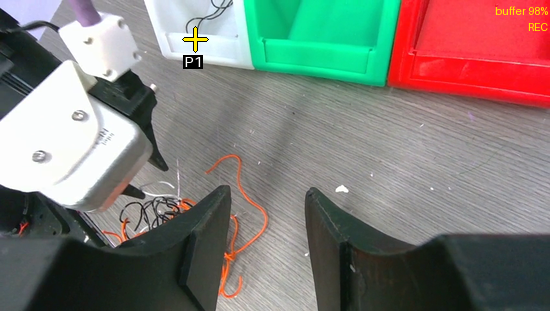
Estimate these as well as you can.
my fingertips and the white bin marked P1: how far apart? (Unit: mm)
Around 206 mm, I'd say.
